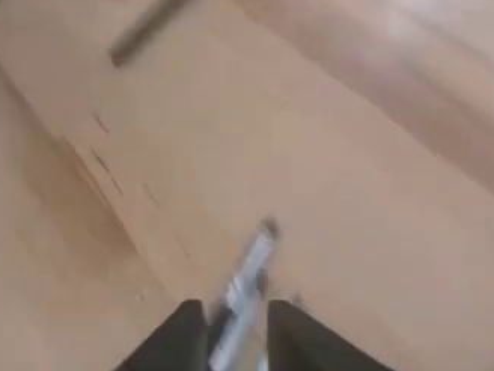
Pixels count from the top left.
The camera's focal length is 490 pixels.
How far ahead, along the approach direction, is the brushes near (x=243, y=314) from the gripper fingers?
1.9 inches
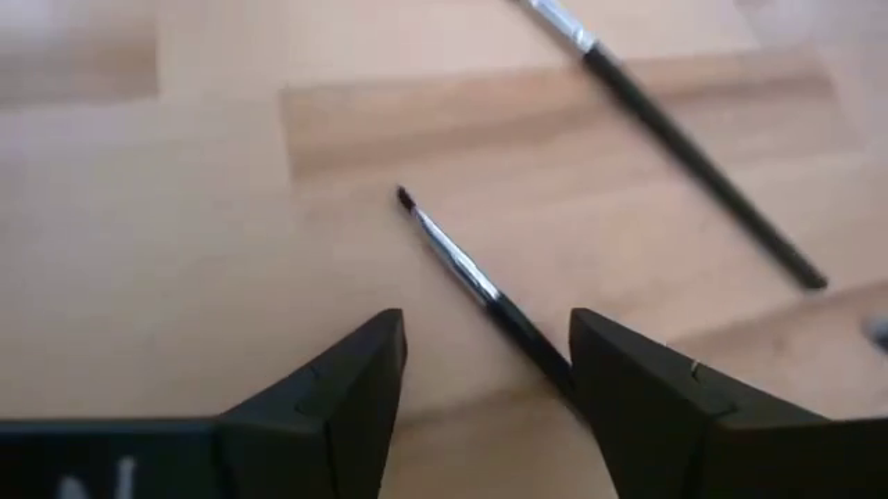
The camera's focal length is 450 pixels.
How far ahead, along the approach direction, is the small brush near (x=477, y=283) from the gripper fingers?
0.5 inches
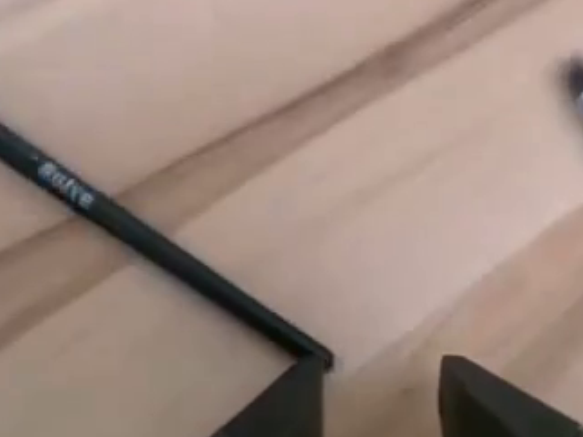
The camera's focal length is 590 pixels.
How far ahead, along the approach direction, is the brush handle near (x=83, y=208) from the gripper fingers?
0.6 inches
